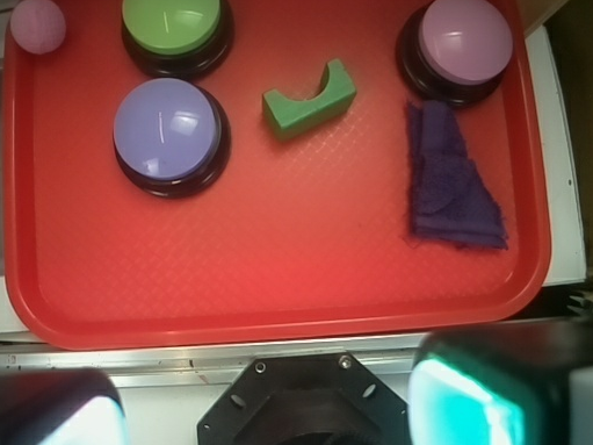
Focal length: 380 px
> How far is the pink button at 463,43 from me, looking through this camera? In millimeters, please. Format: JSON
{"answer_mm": 288}
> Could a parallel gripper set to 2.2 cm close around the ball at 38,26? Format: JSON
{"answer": false}
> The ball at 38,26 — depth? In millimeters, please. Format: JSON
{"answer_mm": 272}
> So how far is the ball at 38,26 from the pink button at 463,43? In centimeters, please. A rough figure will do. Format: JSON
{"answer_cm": 33}
